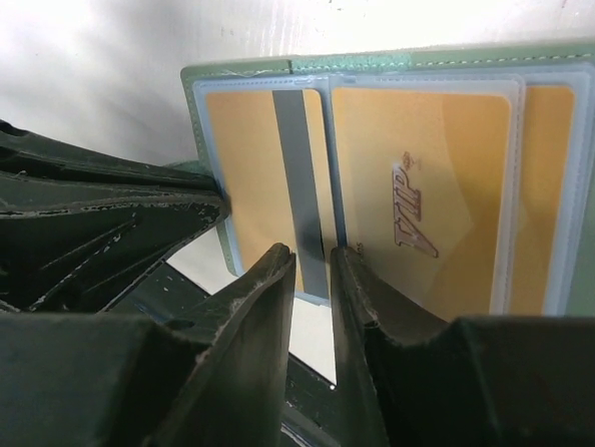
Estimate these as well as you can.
lateral move to align with the gold card at <422, 155> (centimeters; count right as positive):
3
